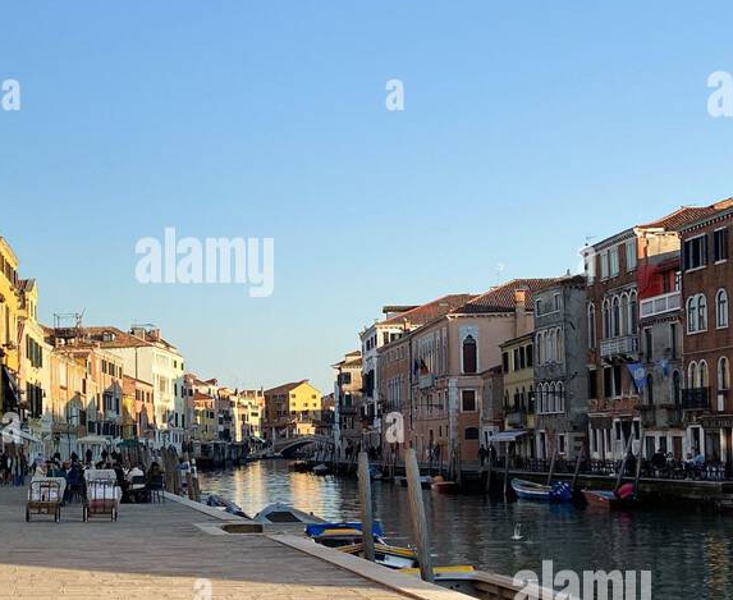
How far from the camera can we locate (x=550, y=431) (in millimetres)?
76882

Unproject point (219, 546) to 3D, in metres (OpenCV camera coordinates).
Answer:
(-2.20, 3.69, 21.02)

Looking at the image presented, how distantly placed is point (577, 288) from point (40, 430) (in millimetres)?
28590

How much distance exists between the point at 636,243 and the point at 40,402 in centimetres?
3111

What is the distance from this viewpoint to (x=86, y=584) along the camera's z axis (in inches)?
588

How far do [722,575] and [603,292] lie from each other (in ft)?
132

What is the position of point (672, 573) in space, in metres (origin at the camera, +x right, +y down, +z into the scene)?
(6.31, 5.71, 30.33)

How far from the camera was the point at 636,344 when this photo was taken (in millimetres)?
64790

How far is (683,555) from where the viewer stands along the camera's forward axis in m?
34.5

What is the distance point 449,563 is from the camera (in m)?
22.8

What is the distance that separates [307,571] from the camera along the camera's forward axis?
1695 cm

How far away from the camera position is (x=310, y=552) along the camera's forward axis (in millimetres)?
19656

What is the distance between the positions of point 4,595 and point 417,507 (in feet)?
18.8

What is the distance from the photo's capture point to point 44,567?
1699 cm

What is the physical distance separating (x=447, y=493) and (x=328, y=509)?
47.4 feet

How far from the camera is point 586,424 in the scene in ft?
239

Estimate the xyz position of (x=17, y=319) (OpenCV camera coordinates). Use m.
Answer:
(-16.68, 0.91, 66.40)

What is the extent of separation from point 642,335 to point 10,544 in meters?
46.8
